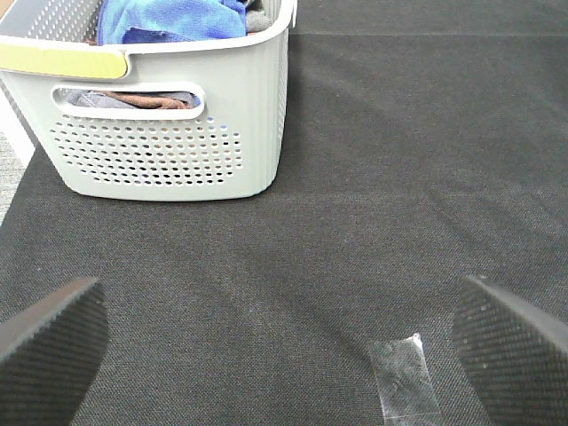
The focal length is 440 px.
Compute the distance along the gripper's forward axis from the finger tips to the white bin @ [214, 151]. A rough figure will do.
Approximately 29 cm.
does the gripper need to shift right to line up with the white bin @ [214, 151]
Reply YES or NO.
NO
